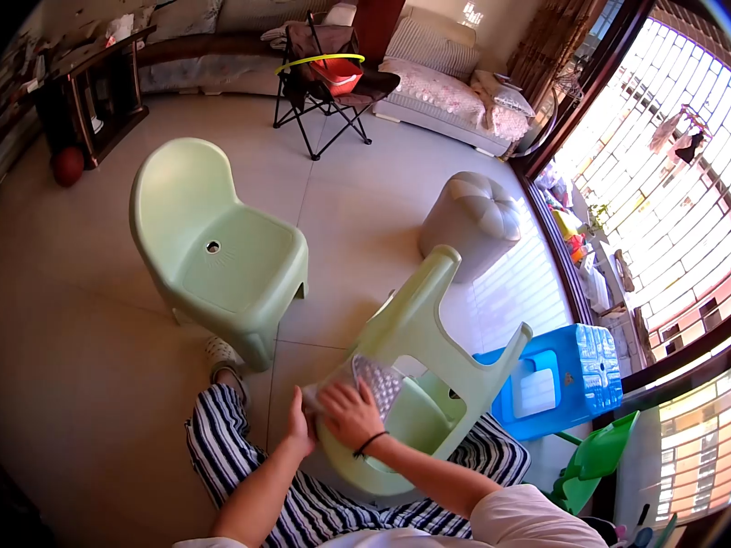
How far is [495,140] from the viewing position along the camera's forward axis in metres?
1.773

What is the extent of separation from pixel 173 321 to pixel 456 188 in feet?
3.659

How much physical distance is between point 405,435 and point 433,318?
0.949ft

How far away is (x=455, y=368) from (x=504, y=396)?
1.392ft

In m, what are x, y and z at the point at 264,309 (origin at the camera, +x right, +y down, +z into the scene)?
(-0.226, 0.079, 0.600)

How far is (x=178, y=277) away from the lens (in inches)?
22.37

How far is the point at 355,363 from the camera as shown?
1.694ft

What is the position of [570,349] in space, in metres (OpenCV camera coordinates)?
(0.566, 0.210, 0.603)

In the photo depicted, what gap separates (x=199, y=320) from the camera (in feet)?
1.968

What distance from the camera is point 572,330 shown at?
2.050 feet

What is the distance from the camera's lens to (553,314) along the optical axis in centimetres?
231.5

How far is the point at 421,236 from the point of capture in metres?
1.150

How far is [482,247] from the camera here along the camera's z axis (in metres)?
0.916

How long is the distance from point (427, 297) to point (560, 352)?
1.472 feet

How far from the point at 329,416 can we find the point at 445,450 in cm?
26.7

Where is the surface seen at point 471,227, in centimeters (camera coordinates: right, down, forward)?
(35.7, -15.6, 89.1)

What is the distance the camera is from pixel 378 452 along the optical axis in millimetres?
380
